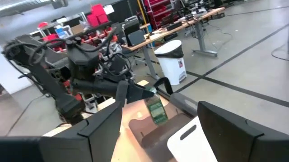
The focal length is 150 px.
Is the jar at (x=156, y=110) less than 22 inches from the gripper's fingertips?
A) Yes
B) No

A)

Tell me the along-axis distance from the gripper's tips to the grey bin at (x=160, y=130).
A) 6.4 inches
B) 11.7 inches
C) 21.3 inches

B)

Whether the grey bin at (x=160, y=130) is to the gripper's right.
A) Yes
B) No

A)

